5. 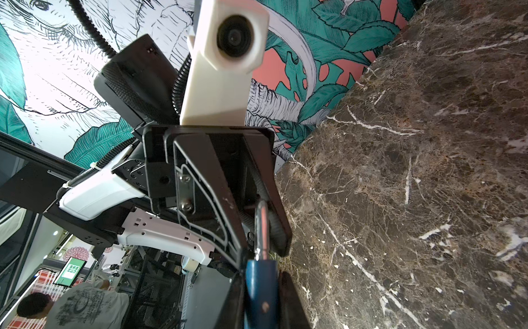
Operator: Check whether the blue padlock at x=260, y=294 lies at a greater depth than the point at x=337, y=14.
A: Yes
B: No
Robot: B
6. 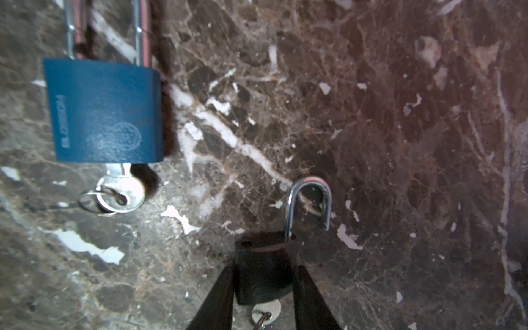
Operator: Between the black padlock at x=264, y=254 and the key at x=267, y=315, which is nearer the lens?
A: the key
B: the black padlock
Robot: B
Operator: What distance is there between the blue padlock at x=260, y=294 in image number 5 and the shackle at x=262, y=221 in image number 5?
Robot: 26 mm
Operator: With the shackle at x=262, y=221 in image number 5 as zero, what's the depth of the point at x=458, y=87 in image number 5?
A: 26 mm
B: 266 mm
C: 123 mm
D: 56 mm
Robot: B
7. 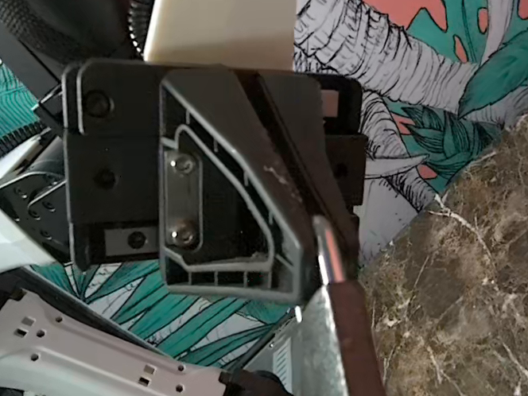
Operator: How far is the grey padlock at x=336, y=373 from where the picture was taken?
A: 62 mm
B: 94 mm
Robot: B
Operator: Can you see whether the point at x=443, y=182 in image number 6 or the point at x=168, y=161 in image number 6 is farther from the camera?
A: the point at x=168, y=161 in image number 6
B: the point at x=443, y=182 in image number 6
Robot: B
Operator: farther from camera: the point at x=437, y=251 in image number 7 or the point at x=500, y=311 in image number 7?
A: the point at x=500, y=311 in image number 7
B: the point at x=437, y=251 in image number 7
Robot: B
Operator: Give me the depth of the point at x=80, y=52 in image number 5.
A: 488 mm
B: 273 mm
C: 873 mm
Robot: A
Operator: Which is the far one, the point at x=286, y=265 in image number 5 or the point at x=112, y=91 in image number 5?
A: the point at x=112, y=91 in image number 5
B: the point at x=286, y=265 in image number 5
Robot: B
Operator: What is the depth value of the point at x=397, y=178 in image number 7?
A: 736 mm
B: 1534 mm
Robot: A
